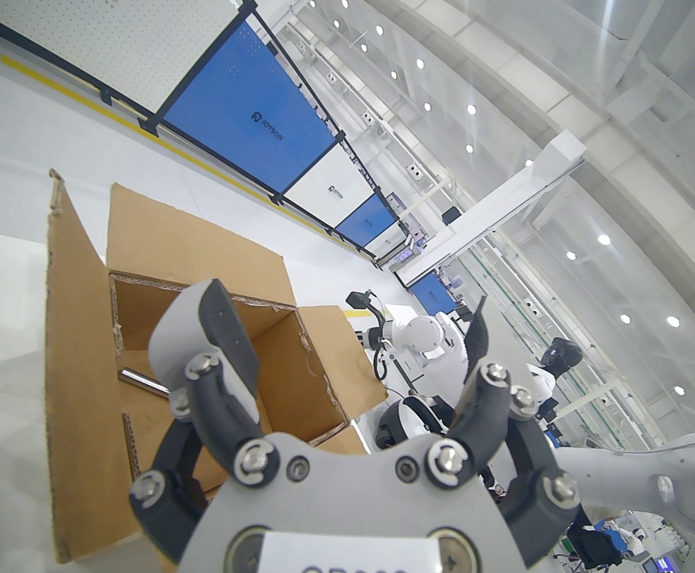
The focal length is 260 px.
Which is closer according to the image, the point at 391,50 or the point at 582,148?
the point at 582,148

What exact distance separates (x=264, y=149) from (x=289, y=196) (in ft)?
2.495

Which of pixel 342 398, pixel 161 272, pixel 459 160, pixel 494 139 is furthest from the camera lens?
pixel 459 160

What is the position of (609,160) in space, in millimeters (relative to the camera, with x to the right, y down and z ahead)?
(5055, -2492, 4718)

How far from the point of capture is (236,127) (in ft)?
7.451

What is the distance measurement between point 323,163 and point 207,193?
61.57 inches

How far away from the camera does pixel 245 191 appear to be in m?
2.668

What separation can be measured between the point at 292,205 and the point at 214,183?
4.366 ft

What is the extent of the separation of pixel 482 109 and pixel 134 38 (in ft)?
22.404

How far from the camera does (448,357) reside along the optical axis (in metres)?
0.502

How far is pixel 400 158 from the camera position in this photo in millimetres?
6908

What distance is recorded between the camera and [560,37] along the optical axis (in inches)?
163.88

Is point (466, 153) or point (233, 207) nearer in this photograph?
point (233, 207)

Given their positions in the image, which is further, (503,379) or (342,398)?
(342,398)

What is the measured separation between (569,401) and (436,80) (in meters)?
9.124

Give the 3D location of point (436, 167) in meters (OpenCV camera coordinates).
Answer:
(2.302, -3.309, 7.178)

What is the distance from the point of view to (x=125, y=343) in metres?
0.343

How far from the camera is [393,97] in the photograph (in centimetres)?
693.6

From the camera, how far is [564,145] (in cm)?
470.4

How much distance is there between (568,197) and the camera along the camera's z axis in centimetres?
582.3

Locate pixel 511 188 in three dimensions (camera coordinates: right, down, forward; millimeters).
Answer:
(3315, -2064, 5365)

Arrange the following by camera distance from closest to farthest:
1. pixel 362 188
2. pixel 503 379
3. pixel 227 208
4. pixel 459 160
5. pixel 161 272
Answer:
1. pixel 503 379
2. pixel 161 272
3. pixel 227 208
4. pixel 362 188
5. pixel 459 160

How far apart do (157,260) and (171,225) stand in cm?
6.5
